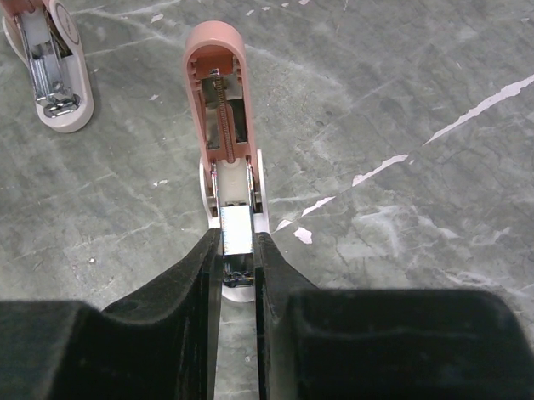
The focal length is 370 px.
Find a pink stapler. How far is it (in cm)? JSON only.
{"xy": [216, 66], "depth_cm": 12.3}
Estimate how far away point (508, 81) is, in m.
0.18
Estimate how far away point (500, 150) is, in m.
0.17
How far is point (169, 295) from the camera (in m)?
0.08
